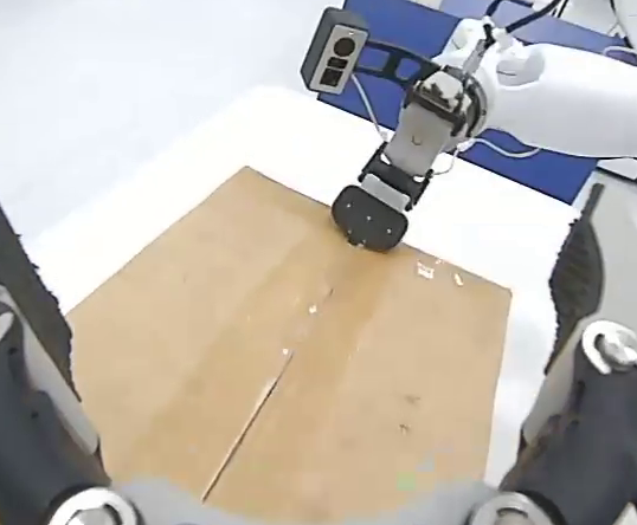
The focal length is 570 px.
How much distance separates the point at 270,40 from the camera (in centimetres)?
286.9

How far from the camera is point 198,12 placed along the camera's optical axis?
9.551 feet

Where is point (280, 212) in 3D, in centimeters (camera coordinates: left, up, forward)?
(3.0, 3.9, 44.4)

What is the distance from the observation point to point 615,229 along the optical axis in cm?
11.0

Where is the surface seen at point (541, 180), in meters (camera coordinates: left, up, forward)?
(-0.455, 0.166, 1.157)

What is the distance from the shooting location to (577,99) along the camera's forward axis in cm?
49.0

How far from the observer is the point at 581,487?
0.073 m

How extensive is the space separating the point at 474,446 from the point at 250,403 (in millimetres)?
125

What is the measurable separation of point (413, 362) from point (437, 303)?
0.203 ft

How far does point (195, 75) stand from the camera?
2367mm

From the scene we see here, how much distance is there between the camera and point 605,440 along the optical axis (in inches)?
3.07

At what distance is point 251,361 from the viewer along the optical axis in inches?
13.27

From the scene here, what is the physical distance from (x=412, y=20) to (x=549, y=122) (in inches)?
28.06

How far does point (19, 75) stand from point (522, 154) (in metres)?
1.841

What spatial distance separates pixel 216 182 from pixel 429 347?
425 millimetres

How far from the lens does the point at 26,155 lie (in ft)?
5.531

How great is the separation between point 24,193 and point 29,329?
66.66 inches

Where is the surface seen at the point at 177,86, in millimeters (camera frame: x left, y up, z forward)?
(581, 715, 2242)
